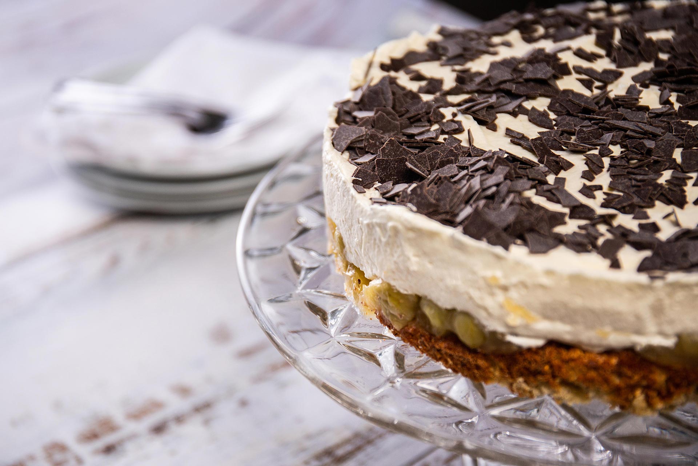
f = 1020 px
Q: What's the camera depth reading for the metal spoon at pixel (138, 103)? Tell me briefly.
A: Maybe 0.64 m.
Q: Tell me how much more distant the folded linen napkin at pixel (218, 82) is than the surface at (553, 293). Tell me briefly.
A: The folded linen napkin at pixel (218, 82) is farther by 0.29 m.
Q: Could you figure out which of the surface at (475, 252) and the surface at (586, 29) is farther away? Tell me briefly.
A: The surface at (586, 29) is farther.
Q: the camera and the surface at (153, 201) more than 0.3 m apart? Answer yes or no.
A: yes
